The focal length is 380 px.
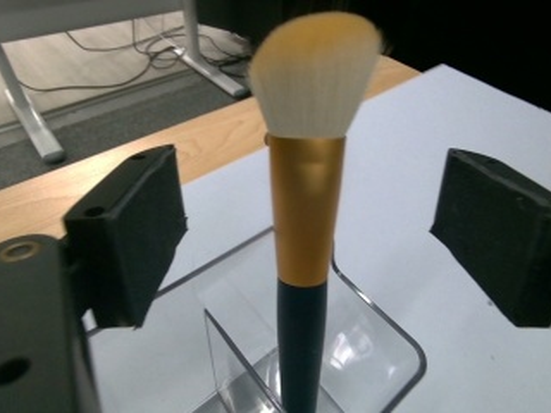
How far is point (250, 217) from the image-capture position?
267 mm

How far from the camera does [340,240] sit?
25.6 cm

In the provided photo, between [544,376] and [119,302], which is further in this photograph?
[544,376]

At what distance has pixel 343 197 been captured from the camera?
28.7 cm

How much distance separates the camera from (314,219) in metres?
0.104

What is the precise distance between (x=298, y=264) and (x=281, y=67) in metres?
0.056

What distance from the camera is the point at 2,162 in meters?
1.286

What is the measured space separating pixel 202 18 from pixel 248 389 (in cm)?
209.8

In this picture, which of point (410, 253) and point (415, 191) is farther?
point (415, 191)

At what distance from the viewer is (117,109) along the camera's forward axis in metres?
1.563

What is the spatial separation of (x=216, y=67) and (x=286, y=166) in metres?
1.869

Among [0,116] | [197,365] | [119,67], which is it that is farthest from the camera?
[119,67]

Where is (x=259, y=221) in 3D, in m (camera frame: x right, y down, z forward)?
(-0.011, 0.010, 0.266)

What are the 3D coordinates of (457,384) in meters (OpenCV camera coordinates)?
(0.095, 0.093, 0.191)

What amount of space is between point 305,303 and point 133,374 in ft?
0.258

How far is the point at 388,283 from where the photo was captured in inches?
9.19

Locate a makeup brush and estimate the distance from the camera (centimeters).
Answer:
(303,214), 10.5 centimeters

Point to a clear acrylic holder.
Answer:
(381,336)

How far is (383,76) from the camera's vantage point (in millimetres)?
476
